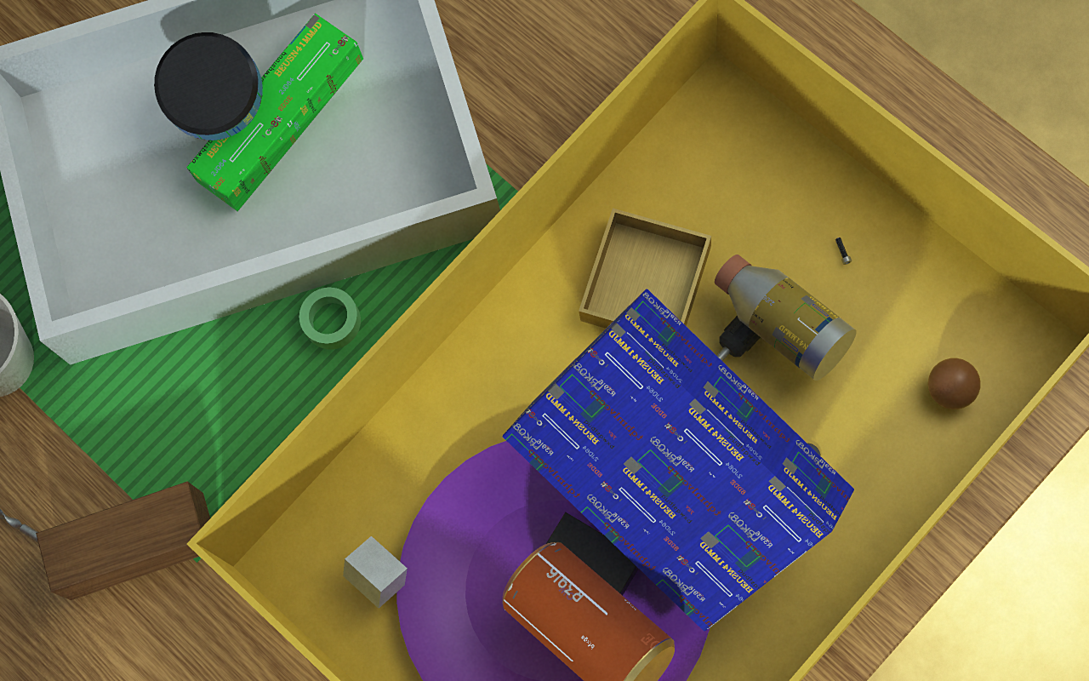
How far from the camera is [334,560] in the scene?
1.470 metres

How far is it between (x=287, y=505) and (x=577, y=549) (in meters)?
0.239

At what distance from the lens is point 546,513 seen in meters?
1.464

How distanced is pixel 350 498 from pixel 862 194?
0.489 meters

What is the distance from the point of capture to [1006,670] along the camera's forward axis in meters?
2.048

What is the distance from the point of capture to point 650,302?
133.3 cm

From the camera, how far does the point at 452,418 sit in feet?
4.904

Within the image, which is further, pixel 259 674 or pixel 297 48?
pixel 297 48

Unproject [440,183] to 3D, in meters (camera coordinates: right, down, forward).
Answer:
(-0.088, -0.132, 1.548)

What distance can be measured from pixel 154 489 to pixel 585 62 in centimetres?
50.9

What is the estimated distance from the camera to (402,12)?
62.69 inches

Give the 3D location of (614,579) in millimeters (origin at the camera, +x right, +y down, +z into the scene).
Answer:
(54, 185, 1422)

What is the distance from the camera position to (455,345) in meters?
1.511

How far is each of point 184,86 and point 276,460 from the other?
13.17 inches

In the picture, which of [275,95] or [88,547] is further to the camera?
[275,95]

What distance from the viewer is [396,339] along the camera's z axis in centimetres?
140.9
